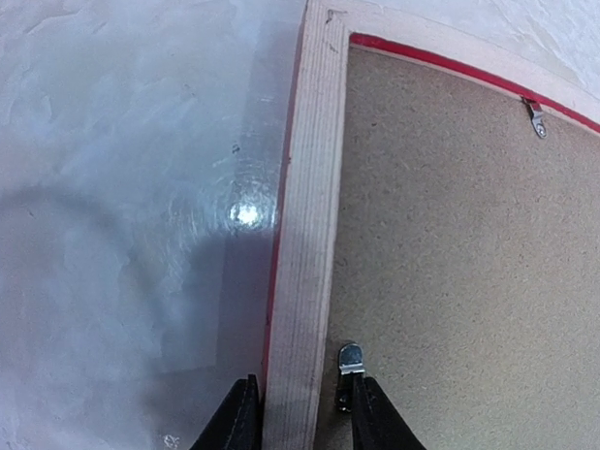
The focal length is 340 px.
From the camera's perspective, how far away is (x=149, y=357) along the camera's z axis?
9.8 centimetres

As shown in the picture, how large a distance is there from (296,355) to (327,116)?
72 mm

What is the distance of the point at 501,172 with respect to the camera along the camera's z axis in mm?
115

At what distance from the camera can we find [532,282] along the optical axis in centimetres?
11.3

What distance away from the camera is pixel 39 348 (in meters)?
0.091

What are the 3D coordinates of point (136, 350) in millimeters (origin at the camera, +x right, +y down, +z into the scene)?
(-53, 41, 98)

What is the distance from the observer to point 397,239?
10.7 cm

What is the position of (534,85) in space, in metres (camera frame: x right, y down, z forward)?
(0.103, -0.061, 0.117)

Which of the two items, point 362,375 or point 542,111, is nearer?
point 362,375

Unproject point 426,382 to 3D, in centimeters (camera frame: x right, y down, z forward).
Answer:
(4.3, 5.4, 10.4)

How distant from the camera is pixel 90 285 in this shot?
0.097 metres

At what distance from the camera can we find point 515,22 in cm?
13.6

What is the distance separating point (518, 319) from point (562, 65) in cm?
14.7

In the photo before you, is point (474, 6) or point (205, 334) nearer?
point (205, 334)

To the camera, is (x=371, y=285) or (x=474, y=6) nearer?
(x=371, y=285)

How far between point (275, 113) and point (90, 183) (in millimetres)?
67

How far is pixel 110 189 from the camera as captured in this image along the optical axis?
0.101 m

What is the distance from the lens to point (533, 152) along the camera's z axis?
119 millimetres

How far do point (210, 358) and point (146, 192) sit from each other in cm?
5.7

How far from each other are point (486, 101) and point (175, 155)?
4.69 inches

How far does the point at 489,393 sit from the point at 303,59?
0.458ft
